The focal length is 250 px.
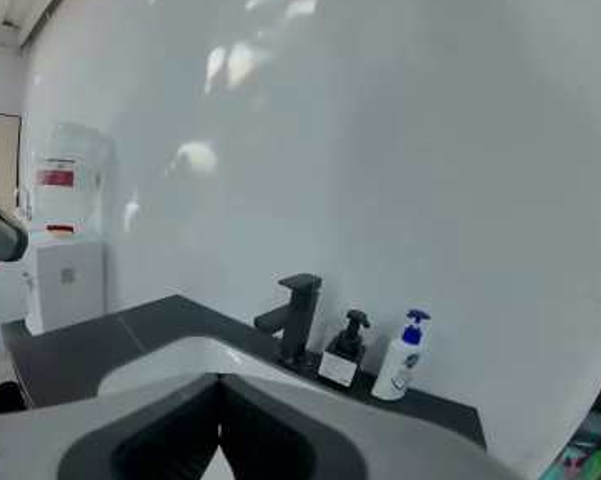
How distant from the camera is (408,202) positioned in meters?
0.484

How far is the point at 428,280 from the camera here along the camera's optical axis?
479 millimetres

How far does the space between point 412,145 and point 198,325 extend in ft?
1.967

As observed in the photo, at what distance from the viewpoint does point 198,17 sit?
1.955ft

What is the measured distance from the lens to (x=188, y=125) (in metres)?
0.635

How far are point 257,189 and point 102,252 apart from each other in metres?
0.743

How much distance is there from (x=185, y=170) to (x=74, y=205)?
52.0 centimetres

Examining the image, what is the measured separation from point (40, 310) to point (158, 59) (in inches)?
40.40

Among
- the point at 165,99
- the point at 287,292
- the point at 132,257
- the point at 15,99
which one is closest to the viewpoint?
the point at 287,292

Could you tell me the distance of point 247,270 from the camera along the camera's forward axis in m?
0.607

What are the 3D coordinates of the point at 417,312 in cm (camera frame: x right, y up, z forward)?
(20.4, -12.1, 43.2)

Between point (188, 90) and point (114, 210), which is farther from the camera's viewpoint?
point (114, 210)

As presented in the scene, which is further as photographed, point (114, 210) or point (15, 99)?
point (15, 99)

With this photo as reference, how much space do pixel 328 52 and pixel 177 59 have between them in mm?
490

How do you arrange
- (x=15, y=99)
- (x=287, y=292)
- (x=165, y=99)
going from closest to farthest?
(x=287, y=292), (x=165, y=99), (x=15, y=99)

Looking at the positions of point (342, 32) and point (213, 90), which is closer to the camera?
point (342, 32)

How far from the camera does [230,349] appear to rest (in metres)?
0.505

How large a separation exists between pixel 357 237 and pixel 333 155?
17.1 centimetres

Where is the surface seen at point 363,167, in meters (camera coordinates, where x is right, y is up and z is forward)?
(0.128, 0.141, 0.504)

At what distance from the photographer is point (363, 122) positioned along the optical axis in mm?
495

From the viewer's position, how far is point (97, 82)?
2.635ft

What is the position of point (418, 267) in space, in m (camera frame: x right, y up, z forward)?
(0.225, -0.050, 0.484)

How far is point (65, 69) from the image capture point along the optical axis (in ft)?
3.076
